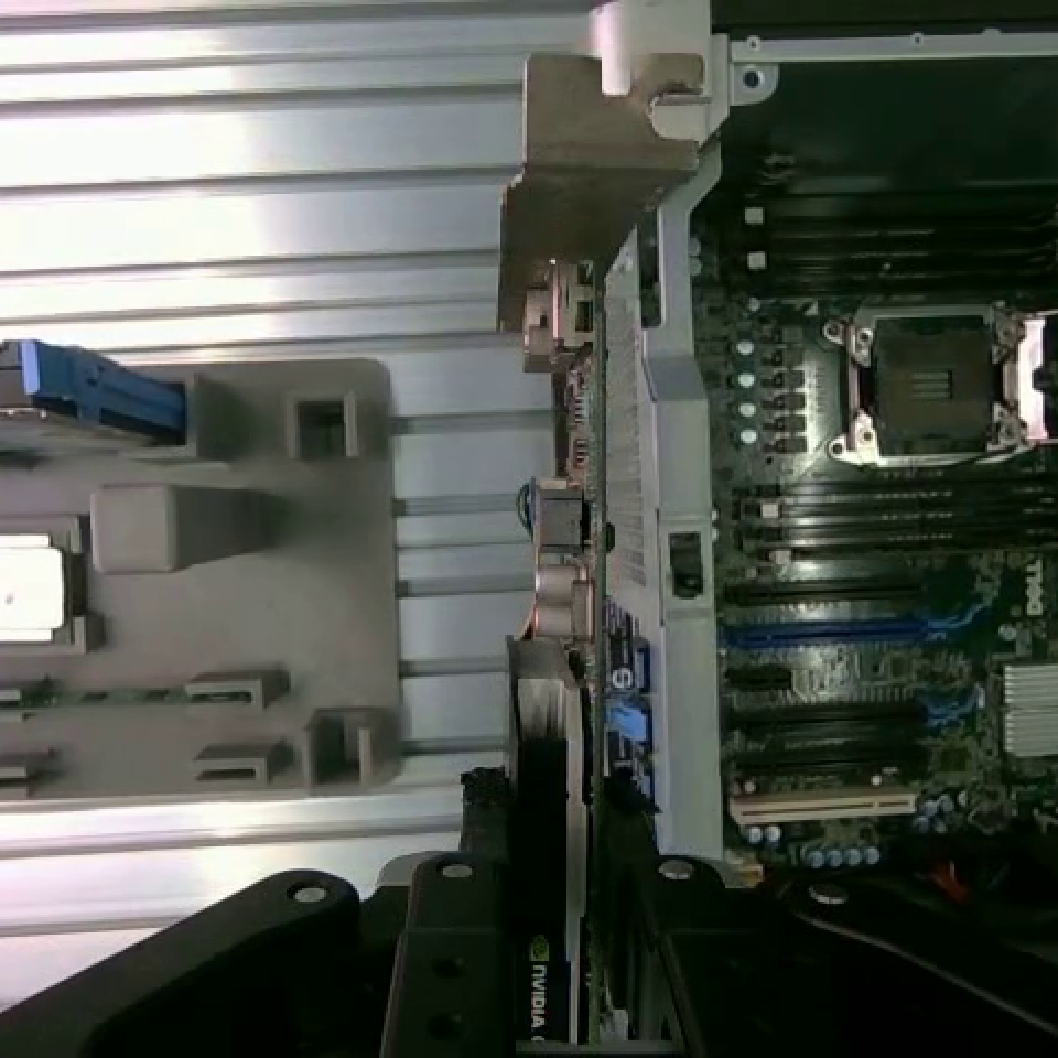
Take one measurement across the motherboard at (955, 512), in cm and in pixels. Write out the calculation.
Real size ≈ 30.6 cm
Opposite edges: (955, 197), (955, 832)
Size in the image = 832 − 197 = 635 px
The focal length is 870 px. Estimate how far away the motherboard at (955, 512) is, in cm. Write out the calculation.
Distance from the camera = focal length × real size / size in the image = 870 × 30.6 / 635 = 41.9 cm
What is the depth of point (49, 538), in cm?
40.0
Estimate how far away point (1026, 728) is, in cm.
41.8
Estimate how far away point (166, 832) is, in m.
0.43
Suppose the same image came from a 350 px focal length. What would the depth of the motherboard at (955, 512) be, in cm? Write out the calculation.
Distance from the camera = focal length × real size / size in the image = 350 × 30.6 / 635 = 16.9 cm
